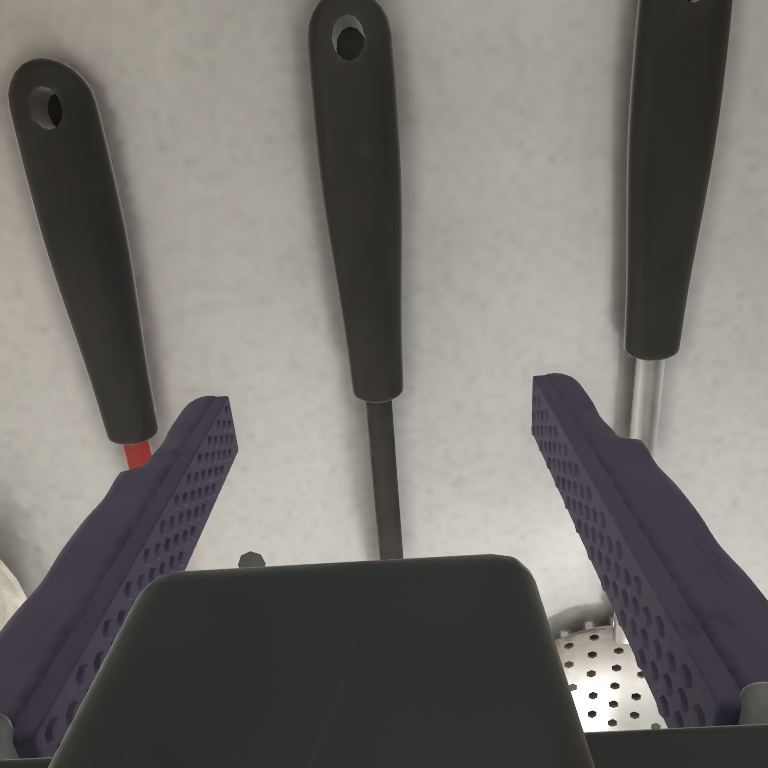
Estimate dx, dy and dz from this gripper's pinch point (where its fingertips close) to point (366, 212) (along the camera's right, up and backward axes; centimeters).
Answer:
(-0.5, 6.0, -2.2)

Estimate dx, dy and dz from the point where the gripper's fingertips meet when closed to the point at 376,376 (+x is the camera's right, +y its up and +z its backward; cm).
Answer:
(-0.2, 1.0, -4.2)

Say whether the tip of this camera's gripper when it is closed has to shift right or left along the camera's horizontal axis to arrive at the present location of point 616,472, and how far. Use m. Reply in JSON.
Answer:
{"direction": "right", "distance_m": 0.044}

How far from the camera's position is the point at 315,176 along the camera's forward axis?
7.96 inches

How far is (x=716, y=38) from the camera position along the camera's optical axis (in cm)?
17.3

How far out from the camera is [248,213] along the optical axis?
0.679 ft

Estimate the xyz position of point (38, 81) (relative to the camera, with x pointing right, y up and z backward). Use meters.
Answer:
(-0.099, 0.086, -0.179)

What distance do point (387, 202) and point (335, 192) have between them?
0.052 feet

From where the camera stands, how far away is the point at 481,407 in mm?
234

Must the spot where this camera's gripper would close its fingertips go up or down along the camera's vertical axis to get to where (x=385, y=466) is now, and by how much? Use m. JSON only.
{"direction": "down", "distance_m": 0.021}

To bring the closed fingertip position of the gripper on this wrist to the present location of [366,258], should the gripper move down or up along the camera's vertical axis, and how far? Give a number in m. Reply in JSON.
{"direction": "up", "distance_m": 0.047}

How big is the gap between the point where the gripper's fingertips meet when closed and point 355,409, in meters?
0.067

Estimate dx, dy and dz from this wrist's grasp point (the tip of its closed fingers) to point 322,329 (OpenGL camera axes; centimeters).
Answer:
(-2.1, 2.7, -5.4)

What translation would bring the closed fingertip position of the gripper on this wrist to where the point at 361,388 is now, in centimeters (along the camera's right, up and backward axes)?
(-0.7, 0.6, -4.4)

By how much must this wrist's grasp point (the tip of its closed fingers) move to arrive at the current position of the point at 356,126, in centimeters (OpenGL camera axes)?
(-0.7, 8.2, -1.3)

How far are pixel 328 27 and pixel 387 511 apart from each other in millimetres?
156

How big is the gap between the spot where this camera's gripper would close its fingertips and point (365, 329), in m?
0.044

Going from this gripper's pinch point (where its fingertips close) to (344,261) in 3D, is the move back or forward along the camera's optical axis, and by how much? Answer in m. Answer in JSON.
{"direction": "forward", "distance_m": 0.028}

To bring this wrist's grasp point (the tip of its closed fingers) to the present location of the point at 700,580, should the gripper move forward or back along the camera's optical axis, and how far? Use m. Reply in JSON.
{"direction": "back", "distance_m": 0.080}

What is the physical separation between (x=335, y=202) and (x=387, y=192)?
0.016 metres
